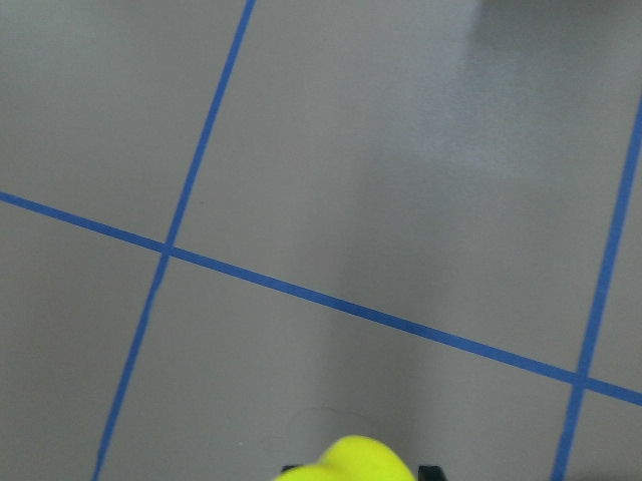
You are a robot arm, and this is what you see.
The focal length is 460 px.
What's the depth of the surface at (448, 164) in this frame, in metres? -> 0.436 metres.
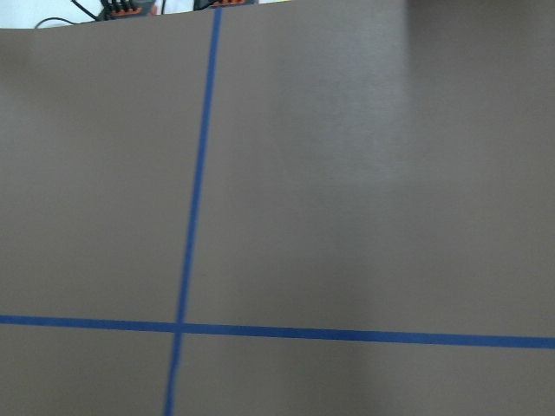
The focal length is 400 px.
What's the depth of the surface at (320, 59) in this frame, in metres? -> 0.475 metres.
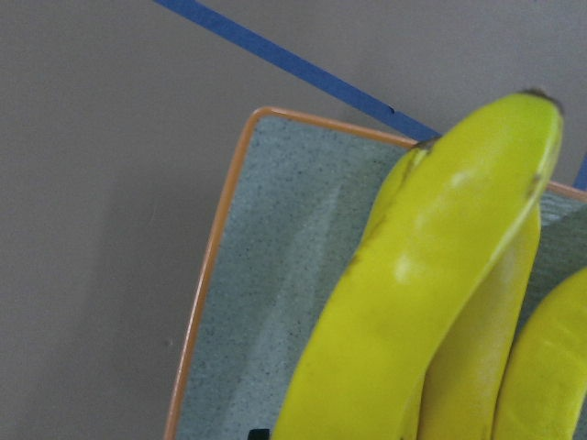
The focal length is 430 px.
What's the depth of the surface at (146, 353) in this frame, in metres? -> 0.222 metres.
